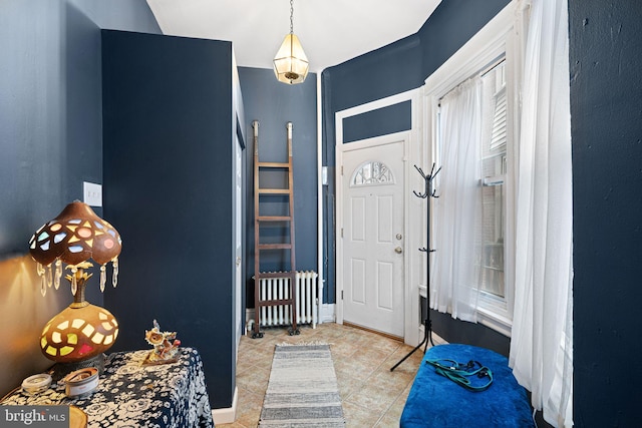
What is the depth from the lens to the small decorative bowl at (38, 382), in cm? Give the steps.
Edge pixels: (21, 388), (52, 378)
Physical span across the view ≈ 10.2 cm
Apparent span = √((52 − 21)² + (388 − 378)²) = 33 px
Focal length ≈ 310 px
Distance from the camera = focal length × physical span ÷ apparent span = 310 × 10.2 ÷ 33 = 95.8 cm
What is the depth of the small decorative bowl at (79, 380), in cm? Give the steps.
Edge pixels: (63, 381), (99, 381)
Physical span across the view ≈ 11.0 cm
Apparent span = 99 − 63 = 36 px
Distance from the camera = focal length × physical span ÷ apparent span = 310 × 11.0 ÷ 36 = 94.7 cm
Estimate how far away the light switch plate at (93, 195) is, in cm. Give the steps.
Edge pixels: (92, 182), (92, 206)
Physical span across the view ≈ 12.5 cm
Apparent span = 206 − 182 = 24 px
Distance from the camera = focal length × physical span ÷ apparent span = 310 × 12.5 ÷ 24 = 161.5 cm
